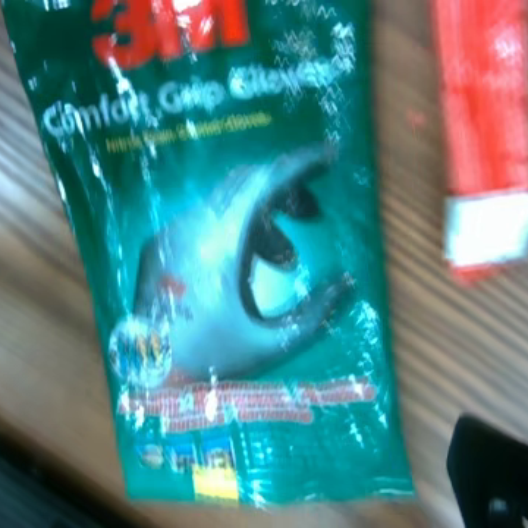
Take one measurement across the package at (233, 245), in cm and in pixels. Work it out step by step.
Actual span ≈ 12.6 cm
Opposite edges: (84, 259), (380, 233)
Apparent span = sqrt((380 - 84)^2 + (259 - 233)^2) = 297 px
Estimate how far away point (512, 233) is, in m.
0.17
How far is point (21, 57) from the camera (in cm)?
18.6
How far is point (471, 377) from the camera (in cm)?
20.5
